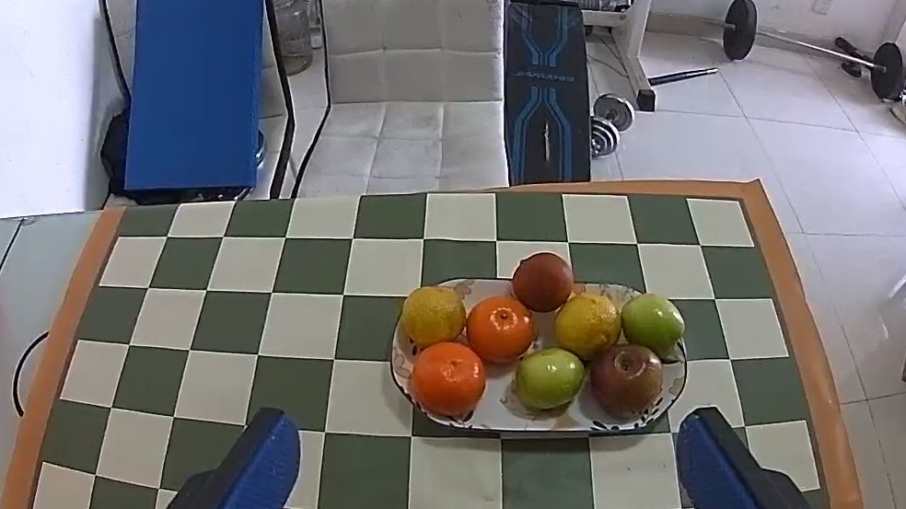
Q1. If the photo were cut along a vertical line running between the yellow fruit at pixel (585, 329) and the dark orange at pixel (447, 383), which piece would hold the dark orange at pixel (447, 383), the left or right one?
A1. left

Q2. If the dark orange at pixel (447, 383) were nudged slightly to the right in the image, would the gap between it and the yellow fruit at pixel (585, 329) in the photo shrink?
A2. yes

